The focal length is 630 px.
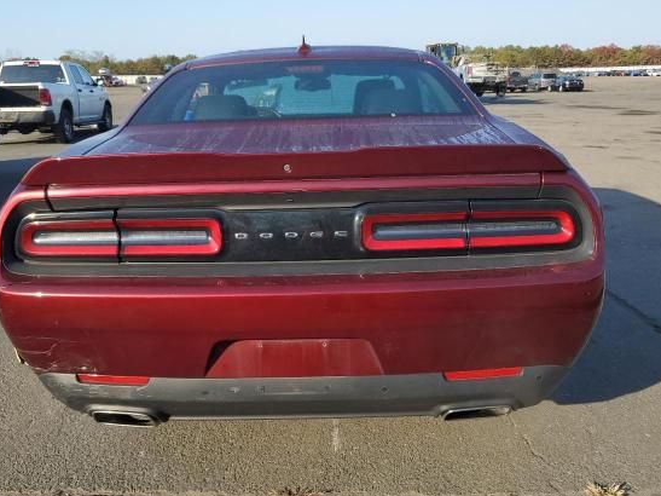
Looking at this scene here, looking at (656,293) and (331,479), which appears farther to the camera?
(656,293)

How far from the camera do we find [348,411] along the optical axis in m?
2.13

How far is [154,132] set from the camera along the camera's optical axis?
103 inches

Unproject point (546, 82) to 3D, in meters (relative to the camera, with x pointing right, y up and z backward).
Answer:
(17.52, 13.36, -51.04)

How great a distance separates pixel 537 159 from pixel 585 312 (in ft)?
1.71

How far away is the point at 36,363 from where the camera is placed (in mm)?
2146

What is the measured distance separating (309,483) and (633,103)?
109 ft

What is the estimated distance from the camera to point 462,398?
2.13m

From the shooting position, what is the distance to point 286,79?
3268 mm

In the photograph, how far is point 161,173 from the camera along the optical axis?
1.98 meters

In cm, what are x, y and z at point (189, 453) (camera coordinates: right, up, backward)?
(-58, -84, -261)

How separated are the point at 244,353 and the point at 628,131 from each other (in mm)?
17171

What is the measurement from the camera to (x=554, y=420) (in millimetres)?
2867

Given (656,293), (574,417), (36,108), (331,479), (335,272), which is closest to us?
(335,272)

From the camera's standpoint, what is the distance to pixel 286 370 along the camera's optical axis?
2.04 meters

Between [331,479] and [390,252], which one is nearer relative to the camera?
[390,252]

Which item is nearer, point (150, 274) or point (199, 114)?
point (150, 274)

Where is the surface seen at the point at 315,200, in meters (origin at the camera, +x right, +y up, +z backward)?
(-0.05, 0.15, -2.00)

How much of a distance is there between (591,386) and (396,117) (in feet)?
5.40

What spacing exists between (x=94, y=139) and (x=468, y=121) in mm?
1579

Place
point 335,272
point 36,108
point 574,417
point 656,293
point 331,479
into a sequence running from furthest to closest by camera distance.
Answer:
1. point 36,108
2. point 656,293
3. point 574,417
4. point 331,479
5. point 335,272

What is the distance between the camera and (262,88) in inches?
130

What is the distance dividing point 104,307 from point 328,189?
31.2 inches
